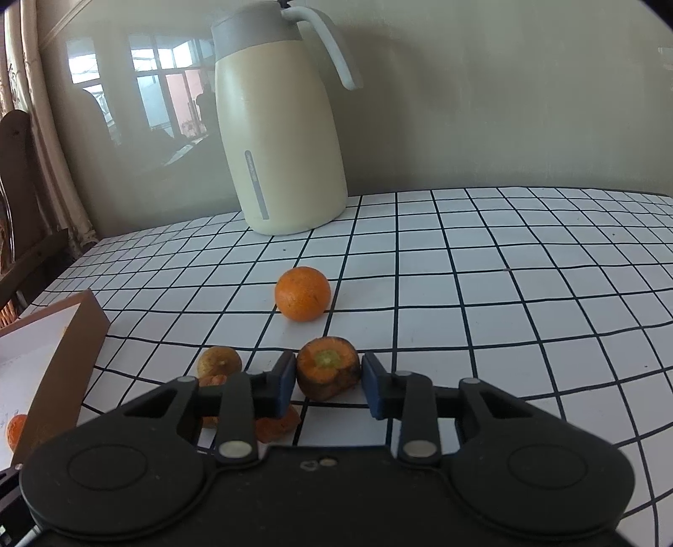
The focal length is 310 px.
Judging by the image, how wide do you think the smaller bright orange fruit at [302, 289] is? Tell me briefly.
The physical width of the smaller bright orange fruit at [302, 289] comes out to 39mm.
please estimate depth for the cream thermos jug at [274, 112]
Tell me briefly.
From the viewpoint of this photo, the cream thermos jug at [274, 112] is 275mm away.
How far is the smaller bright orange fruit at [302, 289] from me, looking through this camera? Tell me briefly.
The smaller bright orange fruit at [302, 289] has a depth from the camera of 208mm.
